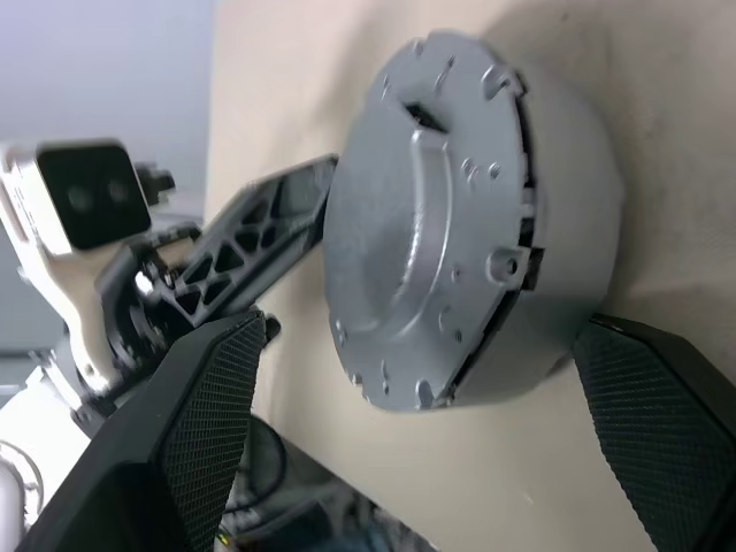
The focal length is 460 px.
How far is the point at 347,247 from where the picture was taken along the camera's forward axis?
120 millimetres

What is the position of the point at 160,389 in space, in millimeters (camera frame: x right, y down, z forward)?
(-30, 17, 66)

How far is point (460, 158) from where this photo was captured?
0.084m

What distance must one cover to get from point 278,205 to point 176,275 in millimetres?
42

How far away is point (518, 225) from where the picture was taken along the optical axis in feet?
0.234

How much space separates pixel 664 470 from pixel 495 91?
0.066m

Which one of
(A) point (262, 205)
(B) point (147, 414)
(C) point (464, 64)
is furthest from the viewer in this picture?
(A) point (262, 205)

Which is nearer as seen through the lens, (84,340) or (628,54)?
(628,54)

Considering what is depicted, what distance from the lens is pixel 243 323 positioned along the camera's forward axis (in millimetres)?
91

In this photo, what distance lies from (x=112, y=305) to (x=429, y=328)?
0.117m

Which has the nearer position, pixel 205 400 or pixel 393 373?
pixel 205 400

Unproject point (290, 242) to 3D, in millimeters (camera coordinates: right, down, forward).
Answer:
(-22, -10, 136)

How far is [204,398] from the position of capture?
0.068 meters

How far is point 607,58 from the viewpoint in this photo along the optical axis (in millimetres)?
99

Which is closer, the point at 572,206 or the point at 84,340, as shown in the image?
the point at 572,206

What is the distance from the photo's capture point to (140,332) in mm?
151

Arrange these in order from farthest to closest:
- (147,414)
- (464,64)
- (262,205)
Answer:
1. (262,205)
2. (464,64)
3. (147,414)

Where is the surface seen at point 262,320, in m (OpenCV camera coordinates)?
(-0.022, 0.010, 0.099)

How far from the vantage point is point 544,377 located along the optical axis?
0.097 m

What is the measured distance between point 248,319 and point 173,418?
3.5 centimetres

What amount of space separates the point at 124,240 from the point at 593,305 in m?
0.150

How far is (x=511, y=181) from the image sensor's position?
2.86 inches

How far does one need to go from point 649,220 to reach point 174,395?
0.094 m
